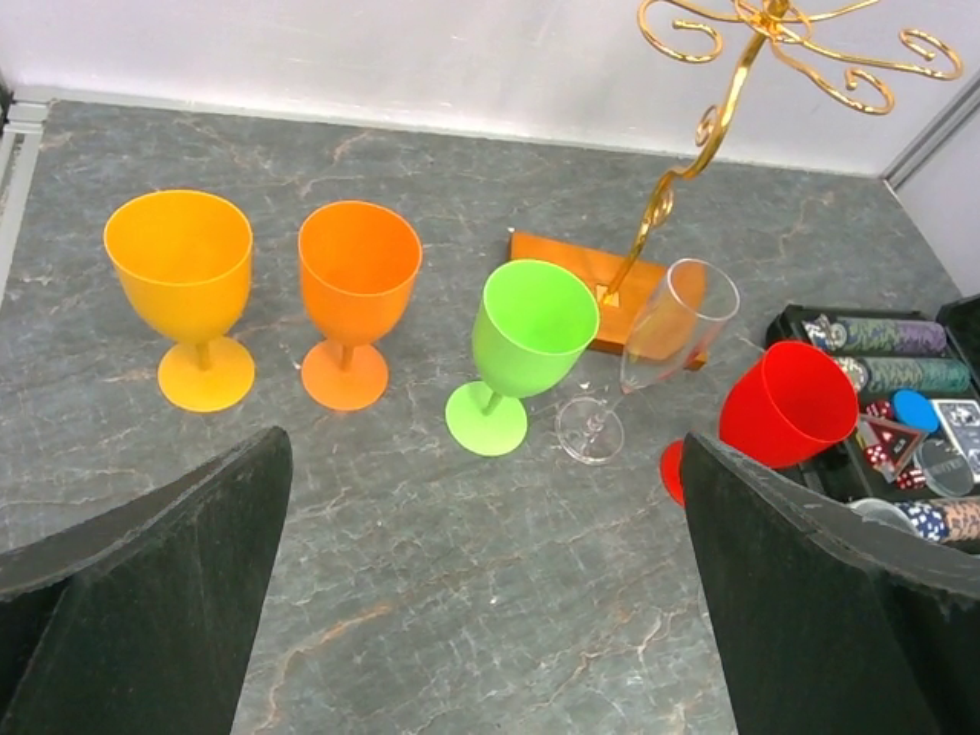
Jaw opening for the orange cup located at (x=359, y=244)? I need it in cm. 6.8 centimeters
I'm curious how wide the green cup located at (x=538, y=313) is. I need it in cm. 7.0 centimeters
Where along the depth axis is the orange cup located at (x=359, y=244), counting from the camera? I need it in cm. 49.1 centimeters
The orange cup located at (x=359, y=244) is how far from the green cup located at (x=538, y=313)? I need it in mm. 143 millimeters
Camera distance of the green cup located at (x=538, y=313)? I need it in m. 0.505 meters
